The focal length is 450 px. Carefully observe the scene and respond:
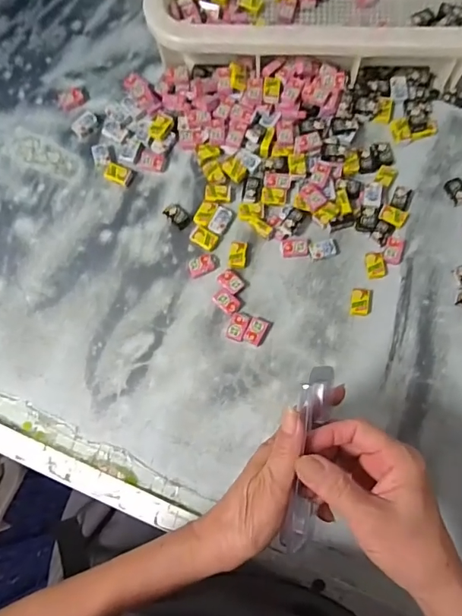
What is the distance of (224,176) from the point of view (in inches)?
19.73

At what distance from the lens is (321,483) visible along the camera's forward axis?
0.280 metres

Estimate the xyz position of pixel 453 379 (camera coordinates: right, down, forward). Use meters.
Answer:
(0.214, 0.069, 0.420)

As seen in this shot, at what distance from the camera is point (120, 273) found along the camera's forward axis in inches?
19.15

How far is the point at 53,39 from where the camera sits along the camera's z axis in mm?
582

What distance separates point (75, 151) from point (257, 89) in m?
0.211

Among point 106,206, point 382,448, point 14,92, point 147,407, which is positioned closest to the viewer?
point 382,448

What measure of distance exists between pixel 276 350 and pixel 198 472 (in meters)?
0.140

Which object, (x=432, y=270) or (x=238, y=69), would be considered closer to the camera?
(x=432, y=270)

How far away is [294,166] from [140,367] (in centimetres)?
26.1

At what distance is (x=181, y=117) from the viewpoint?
52.1 cm

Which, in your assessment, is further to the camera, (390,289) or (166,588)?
(390,289)

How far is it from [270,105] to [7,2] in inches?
14.05

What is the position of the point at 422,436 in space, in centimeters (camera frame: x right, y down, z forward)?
(18.1, 12.2, 40.9)

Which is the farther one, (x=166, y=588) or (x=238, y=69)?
(x=238, y=69)

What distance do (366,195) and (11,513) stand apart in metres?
0.723

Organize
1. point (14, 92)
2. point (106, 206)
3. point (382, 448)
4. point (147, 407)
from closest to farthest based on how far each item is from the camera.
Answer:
point (382, 448)
point (147, 407)
point (106, 206)
point (14, 92)

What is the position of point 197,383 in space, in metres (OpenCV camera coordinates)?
(-0.032, 0.076, 0.443)

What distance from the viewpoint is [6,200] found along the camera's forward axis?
0.524m

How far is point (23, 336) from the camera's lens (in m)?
0.477

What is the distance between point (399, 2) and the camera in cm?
53.1

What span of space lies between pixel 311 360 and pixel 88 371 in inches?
8.76

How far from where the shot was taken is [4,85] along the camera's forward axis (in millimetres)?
570
